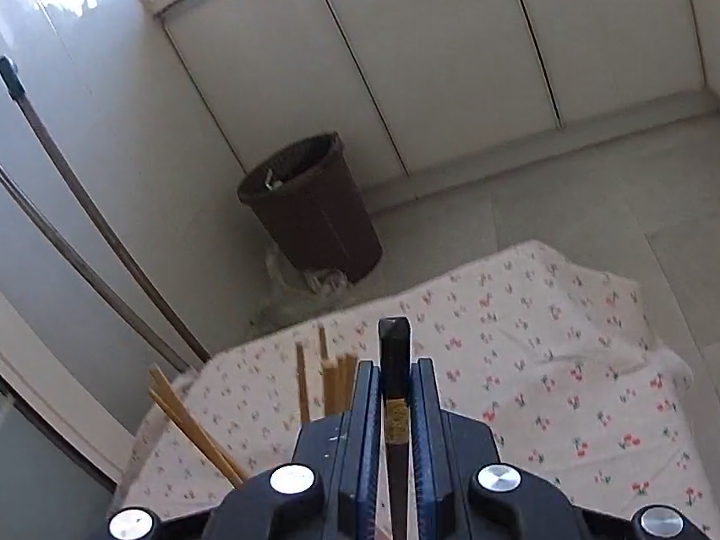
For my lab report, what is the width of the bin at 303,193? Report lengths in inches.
My estimate is 8.5 in.
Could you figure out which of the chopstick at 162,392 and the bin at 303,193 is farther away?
The bin is the farther one.
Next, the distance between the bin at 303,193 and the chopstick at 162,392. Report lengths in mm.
The distance is about 732 mm.
